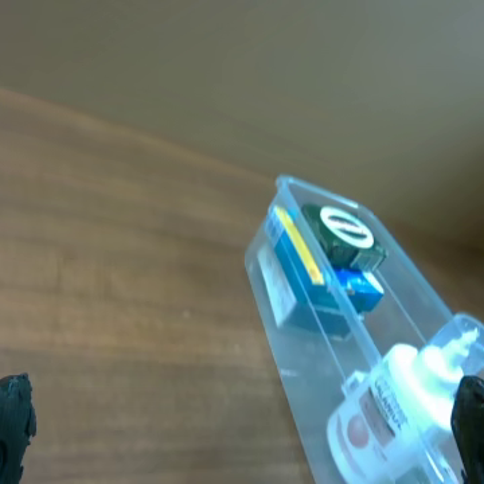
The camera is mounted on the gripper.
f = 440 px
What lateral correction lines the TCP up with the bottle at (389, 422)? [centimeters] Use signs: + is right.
+8.0
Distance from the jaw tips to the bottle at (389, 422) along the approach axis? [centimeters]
10.3
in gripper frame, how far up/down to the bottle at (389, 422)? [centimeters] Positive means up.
-12.5
